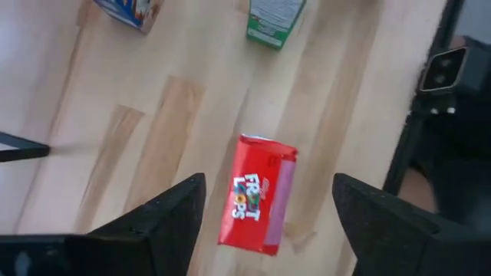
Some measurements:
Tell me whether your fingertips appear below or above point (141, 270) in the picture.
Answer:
above
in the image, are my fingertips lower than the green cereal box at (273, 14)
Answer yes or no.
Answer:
yes
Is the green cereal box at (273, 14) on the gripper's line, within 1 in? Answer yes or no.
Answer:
no
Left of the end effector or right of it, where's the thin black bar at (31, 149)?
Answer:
left
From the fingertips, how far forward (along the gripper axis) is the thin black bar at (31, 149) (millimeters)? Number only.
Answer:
128
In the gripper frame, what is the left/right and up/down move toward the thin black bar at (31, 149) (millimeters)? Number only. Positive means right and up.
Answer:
-224, -36
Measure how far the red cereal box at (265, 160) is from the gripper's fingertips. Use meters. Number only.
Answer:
0.047
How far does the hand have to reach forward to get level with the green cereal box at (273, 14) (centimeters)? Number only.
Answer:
12.8
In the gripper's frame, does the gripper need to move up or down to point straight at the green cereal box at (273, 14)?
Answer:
up
